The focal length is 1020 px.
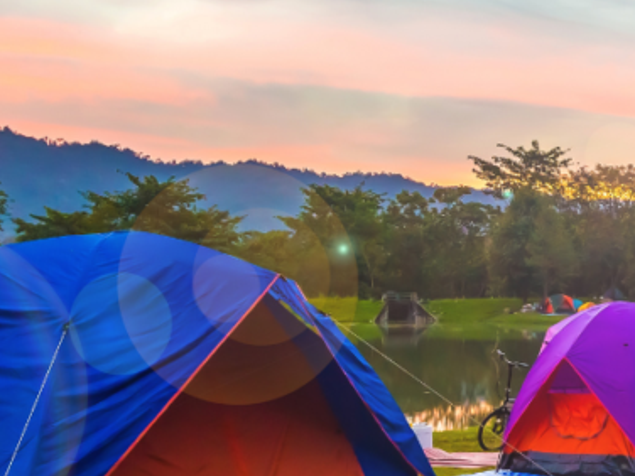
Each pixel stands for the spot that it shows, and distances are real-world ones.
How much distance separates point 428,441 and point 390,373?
1756 cm

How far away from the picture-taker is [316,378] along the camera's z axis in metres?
7.61

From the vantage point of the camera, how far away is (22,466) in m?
6.43

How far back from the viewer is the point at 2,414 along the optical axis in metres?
6.67

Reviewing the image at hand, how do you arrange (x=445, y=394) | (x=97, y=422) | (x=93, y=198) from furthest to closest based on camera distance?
1. (x=93, y=198)
2. (x=445, y=394)
3. (x=97, y=422)

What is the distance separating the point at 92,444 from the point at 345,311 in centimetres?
6998

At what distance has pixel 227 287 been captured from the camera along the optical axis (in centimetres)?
736

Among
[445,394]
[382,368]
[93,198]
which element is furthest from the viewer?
[93,198]

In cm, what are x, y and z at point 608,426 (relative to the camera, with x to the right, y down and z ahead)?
(335, 219, 1146)

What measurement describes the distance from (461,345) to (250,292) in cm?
4170

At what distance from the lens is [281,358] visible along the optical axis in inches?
299

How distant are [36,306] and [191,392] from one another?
1154mm

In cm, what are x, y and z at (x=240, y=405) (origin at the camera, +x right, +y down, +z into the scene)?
(-51, 118, 741)

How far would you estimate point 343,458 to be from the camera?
768 cm

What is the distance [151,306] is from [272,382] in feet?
3.41

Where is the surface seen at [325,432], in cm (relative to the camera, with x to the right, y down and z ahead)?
(8, 144, 770)

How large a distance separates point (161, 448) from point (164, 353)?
0.65 meters

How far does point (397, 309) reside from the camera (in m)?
72.7

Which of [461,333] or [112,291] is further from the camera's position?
[461,333]

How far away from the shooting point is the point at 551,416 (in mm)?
11978

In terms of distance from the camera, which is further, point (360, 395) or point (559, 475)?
point (559, 475)

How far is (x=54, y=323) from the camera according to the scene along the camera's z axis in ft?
23.1

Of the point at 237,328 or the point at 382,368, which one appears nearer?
the point at 237,328
